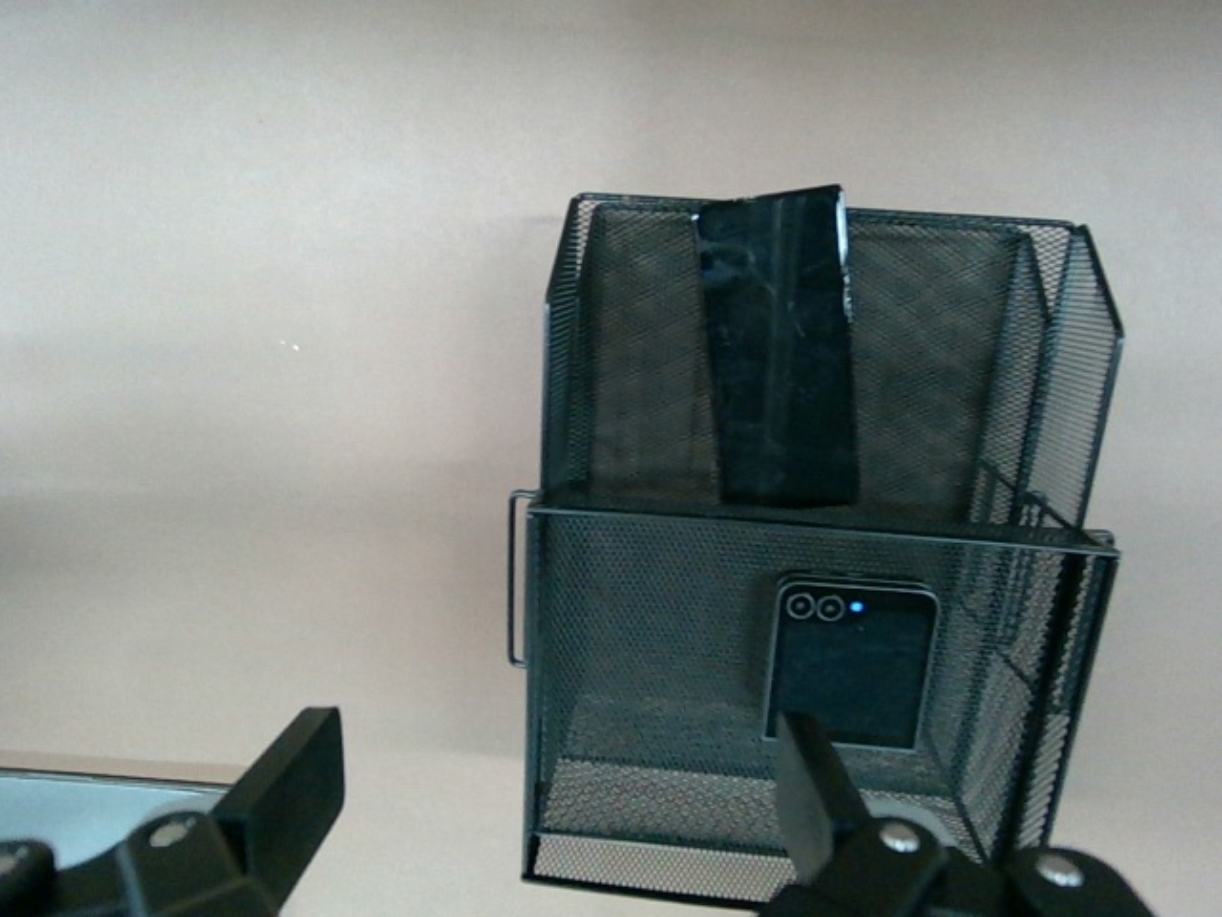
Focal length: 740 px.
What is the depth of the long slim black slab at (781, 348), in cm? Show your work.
Real span: about 6.8 cm
Endpoints: (710, 352), (851, 346)
Span in the image = sqrt((851 - 710)^2 + (352 - 346)^2) = 141 px
Distance from the camera = focal length * real span / span in the image = 740 * 6.8 / 141 = 35.7 cm
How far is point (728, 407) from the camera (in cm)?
36.9
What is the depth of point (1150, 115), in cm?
38.9
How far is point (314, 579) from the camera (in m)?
0.506
